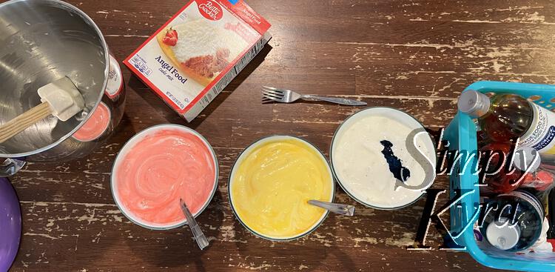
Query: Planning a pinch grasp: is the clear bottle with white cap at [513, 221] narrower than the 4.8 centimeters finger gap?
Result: No
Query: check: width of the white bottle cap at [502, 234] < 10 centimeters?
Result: Yes
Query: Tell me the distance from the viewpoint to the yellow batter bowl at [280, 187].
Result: About 74.0 centimeters.
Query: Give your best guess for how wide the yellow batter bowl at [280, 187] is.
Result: I'd estimate 16.1 centimeters.
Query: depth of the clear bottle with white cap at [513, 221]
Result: The camera is 70.2 centimeters from the clear bottle with white cap at [513, 221].
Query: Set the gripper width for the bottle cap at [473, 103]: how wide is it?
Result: 3.6 centimeters wide.
